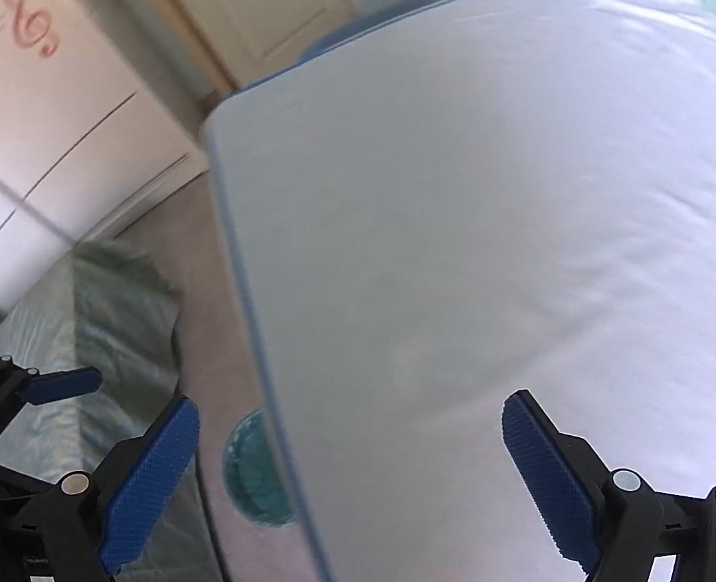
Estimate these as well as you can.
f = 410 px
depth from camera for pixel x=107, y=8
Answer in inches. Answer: ~43.4 in
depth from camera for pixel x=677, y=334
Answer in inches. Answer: ~6.7 in
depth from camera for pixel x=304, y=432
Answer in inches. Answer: ~8.5 in
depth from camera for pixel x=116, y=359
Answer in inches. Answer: ~35.9 in
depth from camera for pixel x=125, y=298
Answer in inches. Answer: ~41.4 in
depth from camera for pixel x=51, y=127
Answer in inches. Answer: ~47.1 in
